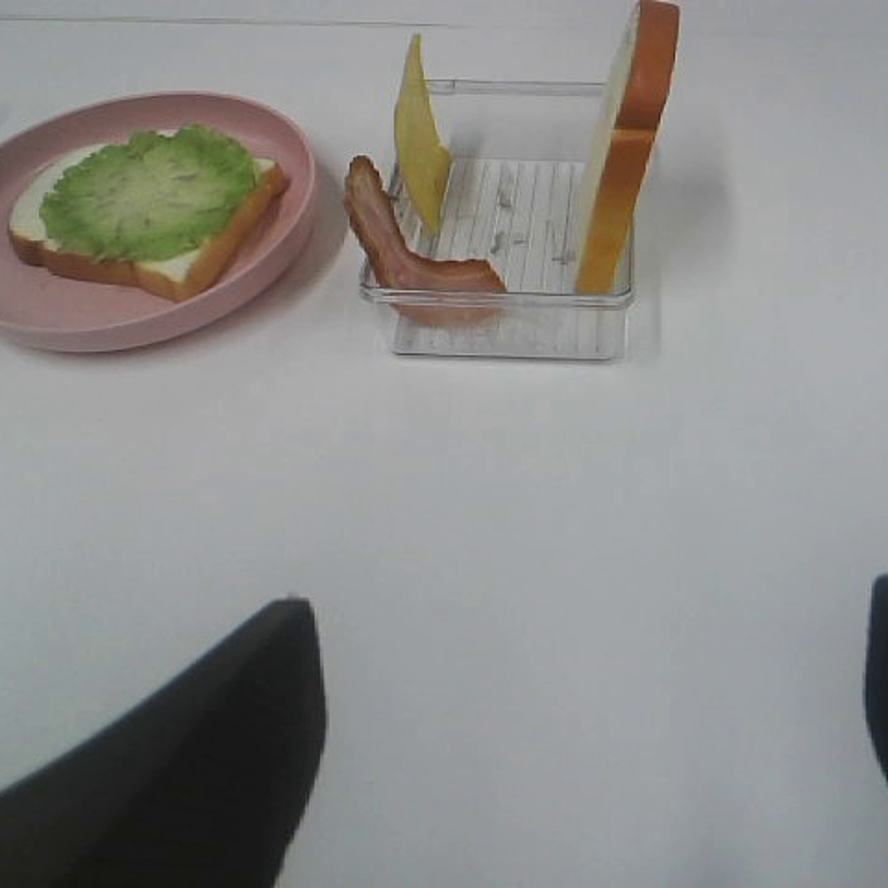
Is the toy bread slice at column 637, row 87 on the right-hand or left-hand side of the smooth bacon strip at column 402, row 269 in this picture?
right
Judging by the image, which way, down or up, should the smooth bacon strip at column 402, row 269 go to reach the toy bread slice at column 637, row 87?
up
